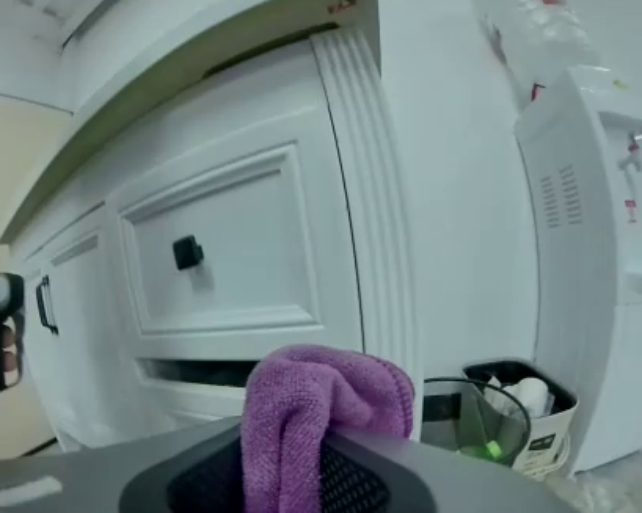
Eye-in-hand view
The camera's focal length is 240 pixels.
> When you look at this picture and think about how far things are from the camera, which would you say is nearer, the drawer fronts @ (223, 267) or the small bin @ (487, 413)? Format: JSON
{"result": "drawer fronts"}
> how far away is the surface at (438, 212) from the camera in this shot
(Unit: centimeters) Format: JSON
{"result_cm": 60.8}
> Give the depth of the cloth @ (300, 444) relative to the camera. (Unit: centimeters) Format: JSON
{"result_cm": 6.6}
